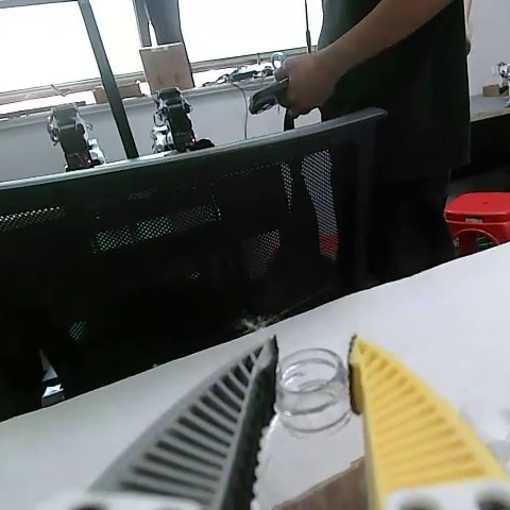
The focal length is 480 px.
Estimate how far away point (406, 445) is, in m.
0.09
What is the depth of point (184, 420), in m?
0.09
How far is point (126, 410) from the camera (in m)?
0.47
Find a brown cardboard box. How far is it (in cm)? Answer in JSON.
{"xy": [165, 63], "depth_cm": 214.7}
